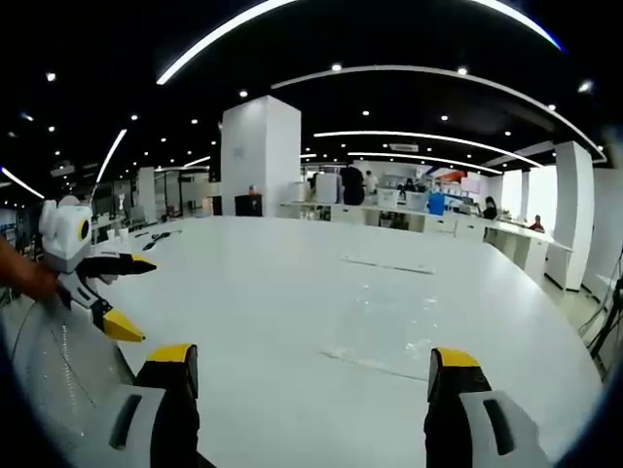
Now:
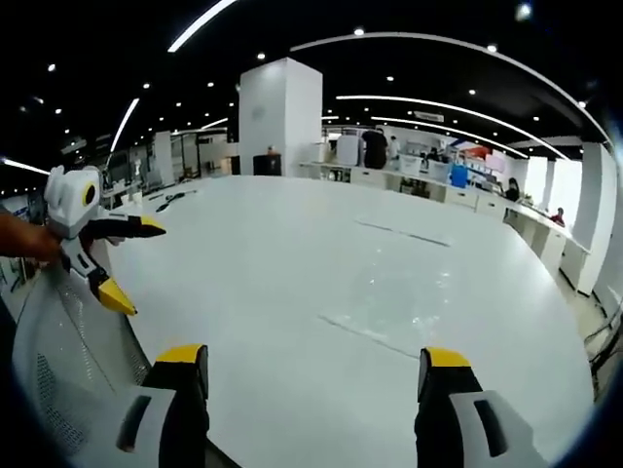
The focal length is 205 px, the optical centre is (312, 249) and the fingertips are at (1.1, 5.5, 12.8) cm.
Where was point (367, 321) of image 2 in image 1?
[361, 351]
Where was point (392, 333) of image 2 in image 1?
[387, 360]
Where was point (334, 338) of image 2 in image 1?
[333, 370]
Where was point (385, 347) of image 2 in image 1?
[383, 372]
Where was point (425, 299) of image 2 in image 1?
[416, 325]
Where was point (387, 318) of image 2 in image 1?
[380, 346]
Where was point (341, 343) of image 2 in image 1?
[340, 373]
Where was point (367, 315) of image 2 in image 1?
[360, 345]
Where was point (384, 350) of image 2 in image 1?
[382, 376]
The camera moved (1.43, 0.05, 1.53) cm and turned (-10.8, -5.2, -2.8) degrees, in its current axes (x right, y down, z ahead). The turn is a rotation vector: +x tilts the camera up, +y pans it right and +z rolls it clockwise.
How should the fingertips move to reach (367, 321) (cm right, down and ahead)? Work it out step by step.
In image 1: (361, 351)
Lens distortion: too large to triangulate
Depth by eye: about 25.3 cm
Right of the camera: about 7.3 cm
Down from the camera: about 9.5 cm
From the fingertips = (right, down, depth) - fingertips = (7.3, 9.5, 25.3) - (1.1, 5.5, 12.8) = (6.2, 4.0, 12.5) cm
Between the fingers? no
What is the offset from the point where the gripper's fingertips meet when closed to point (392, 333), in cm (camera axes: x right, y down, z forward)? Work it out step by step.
In image 1: (387, 360)
Lens distortion: too large to triangulate
Depth by eye: about 23.1 cm
Right of the camera: about 10.1 cm
Down from the camera: about 10.7 cm
From the fingertips = (right, down, depth) - fingertips = (10.1, 10.7, 23.1) - (1.1, 5.5, 12.8) = (9.0, 5.2, 10.3) cm
Between the fingers? no
